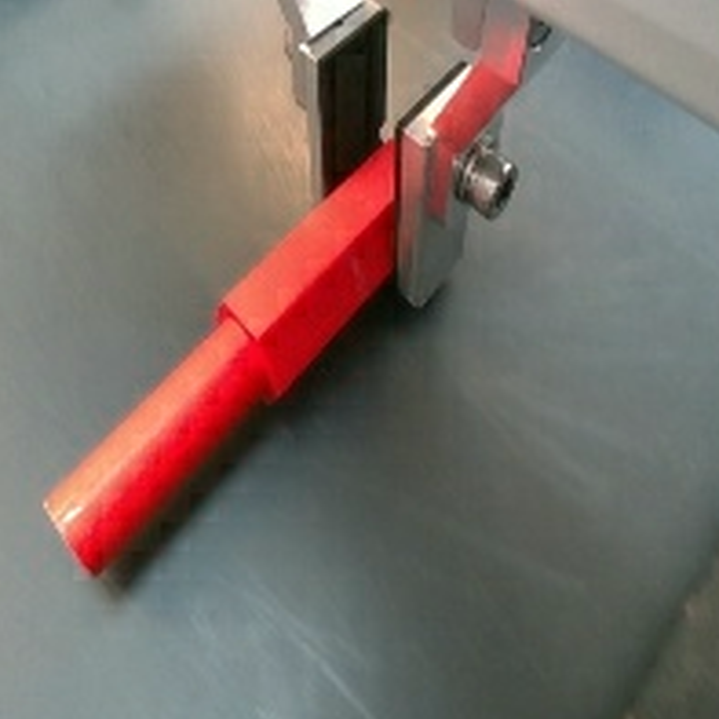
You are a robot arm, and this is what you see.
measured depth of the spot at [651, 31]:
63 mm
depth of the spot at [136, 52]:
195 mm
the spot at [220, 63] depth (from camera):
192 mm
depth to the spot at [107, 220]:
161 mm
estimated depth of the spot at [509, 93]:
117 mm
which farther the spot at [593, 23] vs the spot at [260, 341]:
The spot at [260, 341]
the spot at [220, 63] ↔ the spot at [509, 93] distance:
114 mm
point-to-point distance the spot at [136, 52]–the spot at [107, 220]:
61 mm
